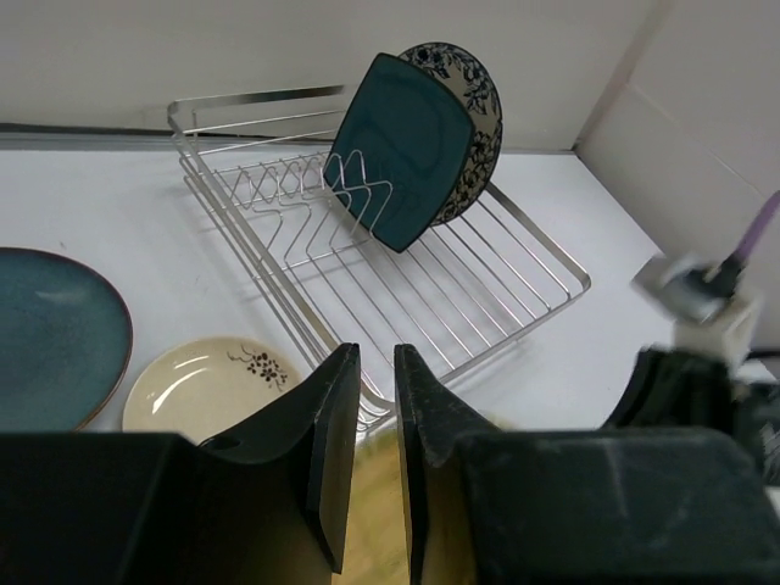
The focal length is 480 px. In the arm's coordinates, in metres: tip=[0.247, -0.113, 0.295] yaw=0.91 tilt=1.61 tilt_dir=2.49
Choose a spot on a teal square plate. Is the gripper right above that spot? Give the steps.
Teal square plate: at (408, 146)
Where the gripper would land: (276, 563)
Offset right in the picture ≈ 0.071 m
Offset up in the picture ≈ 0.387 m
Picture right, in the arm's axes = (cos(yaw), sin(yaw)) = (cos(0.91), sin(0.91)) = (0.614, 0.790)
Picture up, in the arm's axes = (-sin(yaw), cos(yaw)) = (-0.790, 0.614)
Move = offset right × picture right + offset up × picture up = 0.071 × (0.614, 0.790) + 0.387 × (-0.790, 0.614) = (-0.262, 0.294) m
New position = tip + move = (0.247, -0.113) + (-0.262, 0.294) = (-0.015, 0.181) m
Distance to move = √((-0.262)² + 0.294²) = 0.394 m
Lined up (within 0.02 m)? 0.394 ≥ 0.02, so no
